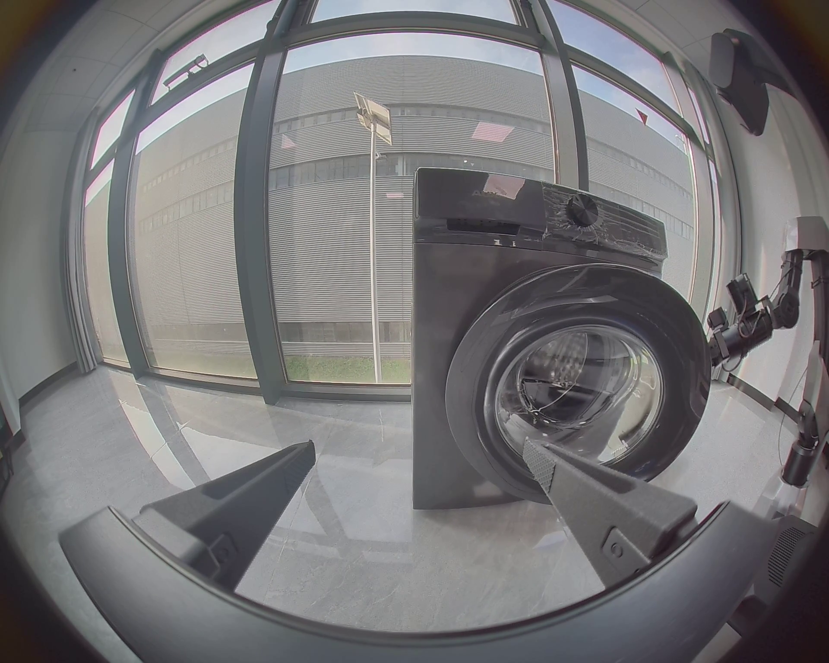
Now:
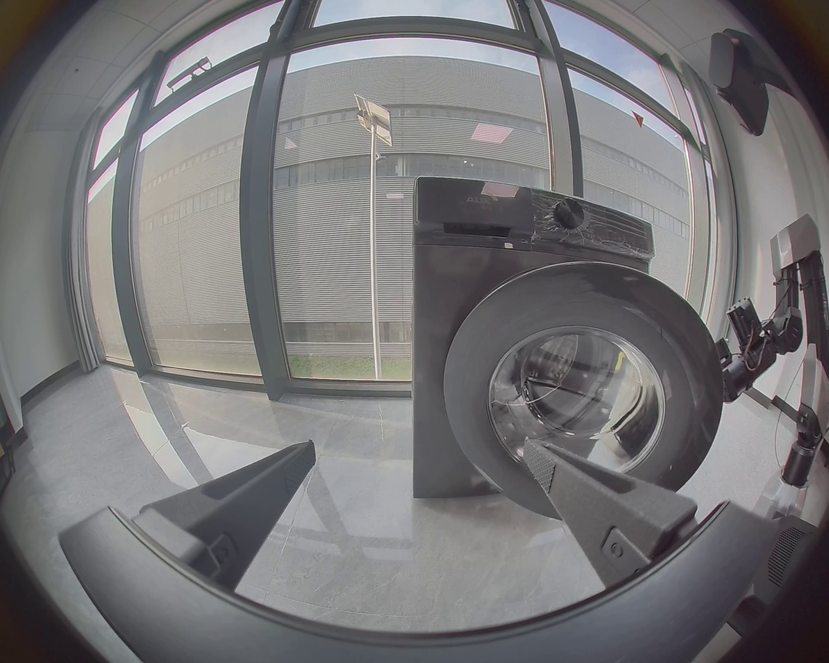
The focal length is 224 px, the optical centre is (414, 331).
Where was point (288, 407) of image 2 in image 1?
[285, 411]
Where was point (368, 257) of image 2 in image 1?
[367, 256]
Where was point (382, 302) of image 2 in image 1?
[382, 302]
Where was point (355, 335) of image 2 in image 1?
[354, 335]
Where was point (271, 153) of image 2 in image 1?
[266, 152]
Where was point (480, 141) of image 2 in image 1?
[481, 139]
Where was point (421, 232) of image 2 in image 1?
[421, 228]
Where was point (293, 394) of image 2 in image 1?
[290, 398]
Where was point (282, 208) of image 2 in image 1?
[279, 207]
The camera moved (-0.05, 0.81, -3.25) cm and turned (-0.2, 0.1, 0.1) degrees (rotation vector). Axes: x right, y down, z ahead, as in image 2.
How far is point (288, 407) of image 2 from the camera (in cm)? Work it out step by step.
In image 1: (285, 411)
Lens distortion: too large to triangulate
Depth by eye ≈ 101.7 cm
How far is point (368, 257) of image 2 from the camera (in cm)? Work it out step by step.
In image 1: (367, 256)
Lens distortion: small
With the camera's turn undone = (367, 256) rotated by (0.2, -0.1, -0.1) degrees = (366, 255)
Shift in x = 366 - 368 = -2 px, too small to triangulate
Depth by eye ≈ 98.8 cm
